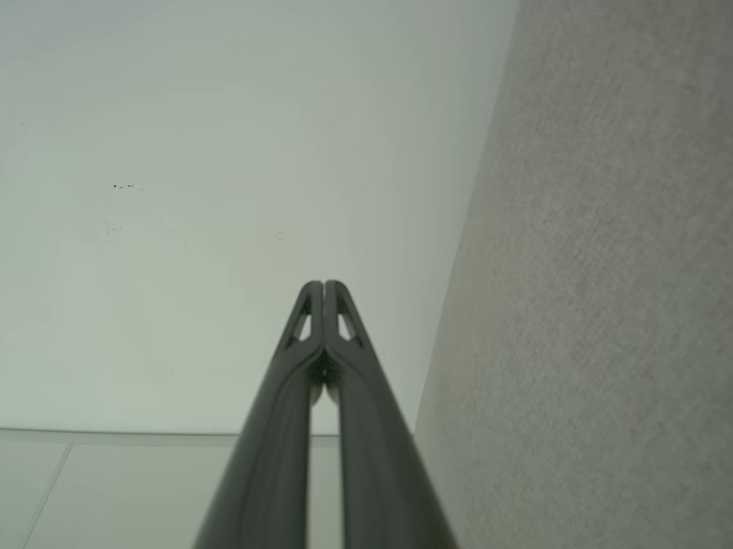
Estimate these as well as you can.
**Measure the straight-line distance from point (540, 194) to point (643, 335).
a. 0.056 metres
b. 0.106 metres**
b

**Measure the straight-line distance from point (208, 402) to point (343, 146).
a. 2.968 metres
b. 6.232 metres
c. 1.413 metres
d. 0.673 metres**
d

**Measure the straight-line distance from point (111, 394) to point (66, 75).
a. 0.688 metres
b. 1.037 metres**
a

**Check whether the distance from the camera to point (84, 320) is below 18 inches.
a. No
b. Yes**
a

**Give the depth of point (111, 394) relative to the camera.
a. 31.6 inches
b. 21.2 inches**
a

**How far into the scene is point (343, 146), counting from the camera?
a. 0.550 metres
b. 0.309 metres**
a

